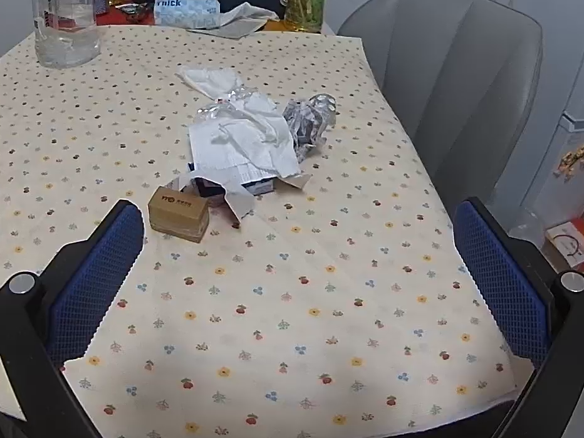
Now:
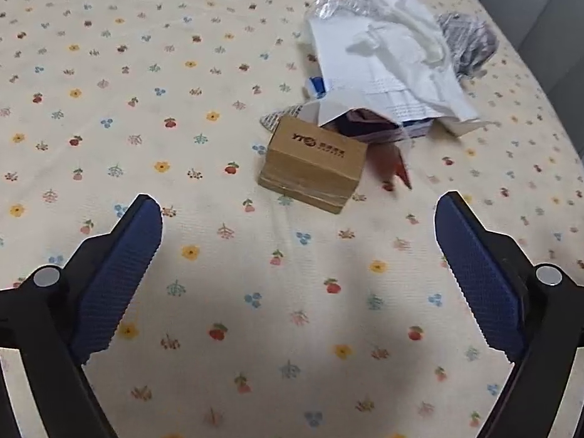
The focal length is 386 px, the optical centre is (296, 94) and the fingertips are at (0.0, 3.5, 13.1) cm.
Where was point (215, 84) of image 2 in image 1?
[132, 174]
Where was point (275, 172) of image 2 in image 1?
[156, 219]
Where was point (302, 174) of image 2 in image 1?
[169, 219]
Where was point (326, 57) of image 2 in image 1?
[197, 149]
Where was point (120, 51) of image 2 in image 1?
[75, 158]
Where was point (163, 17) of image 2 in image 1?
[102, 133]
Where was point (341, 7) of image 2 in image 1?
[221, 110]
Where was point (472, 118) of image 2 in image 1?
[293, 175]
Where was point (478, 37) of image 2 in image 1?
[305, 116]
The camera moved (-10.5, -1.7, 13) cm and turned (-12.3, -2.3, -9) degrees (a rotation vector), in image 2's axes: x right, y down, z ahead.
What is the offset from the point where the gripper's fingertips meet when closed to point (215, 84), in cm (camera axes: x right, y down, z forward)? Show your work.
In image 1: (132, 174)
Lens distortion: too large to triangulate
Estimated depth: about 24.6 cm
Right of the camera = (x - centre x) * depth / focal length = (215 - 296) * 24.6 / 386 = -5.2 cm
Down from the camera = (y - centre y) * depth / focal length = (84 - 94) * 24.6 / 386 = -0.6 cm
From the fingertips = (right, down, depth) - fingertips = (-5.2, -0.6, 24.6) - (0.0, 3.5, 13.1) = (-5.2, -4.1, 11.5) cm
Between the fingers? no
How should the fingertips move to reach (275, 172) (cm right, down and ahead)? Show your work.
In image 1: (156, 219)
Lens distortion: too large to triangulate
Estimated depth: about 18.4 cm
Right of the camera = (x - centre x) * depth / focal length = (275 - 296) * 18.4 / 386 = -1.0 cm
Down from the camera = (y - centre y) * depth / focal length = (172 - 94) * 18.4 / 386 = 3.7 cm
From the fingertips = (right, down, depth) - fingertips = (-1.0, 3.7, 18.4) - (0.0, 3.5, 13.1) = (-1.0, 0.2, 5.3) cm
Between the fingers? no
